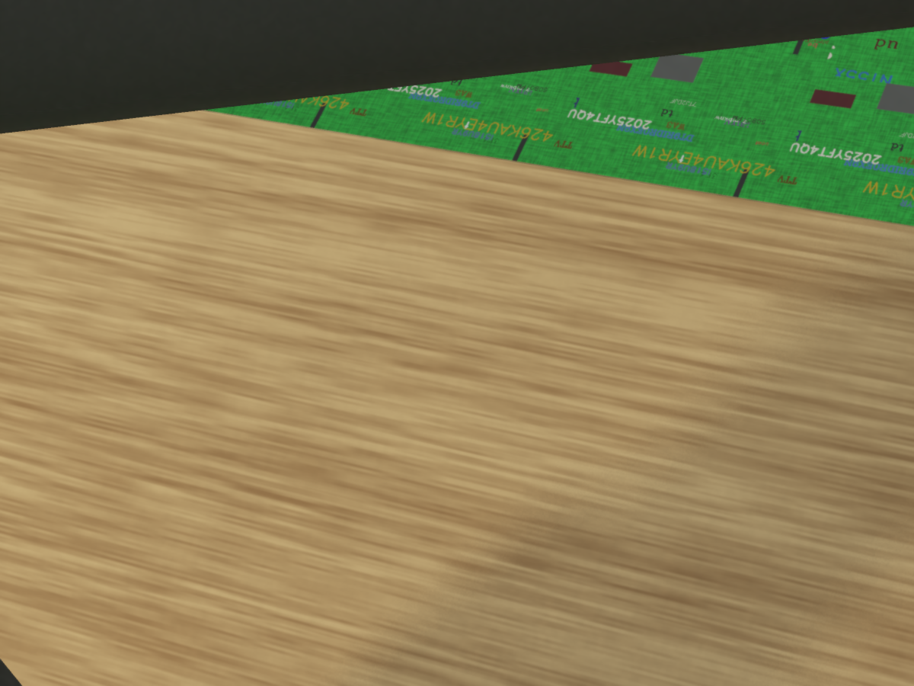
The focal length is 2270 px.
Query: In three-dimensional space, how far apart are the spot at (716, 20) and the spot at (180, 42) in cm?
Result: 8.7 cm
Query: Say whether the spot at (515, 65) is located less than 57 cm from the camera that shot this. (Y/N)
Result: Y
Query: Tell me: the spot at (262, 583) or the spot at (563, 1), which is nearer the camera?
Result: the spot at (563, 1)
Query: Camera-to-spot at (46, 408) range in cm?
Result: 83.8 cm
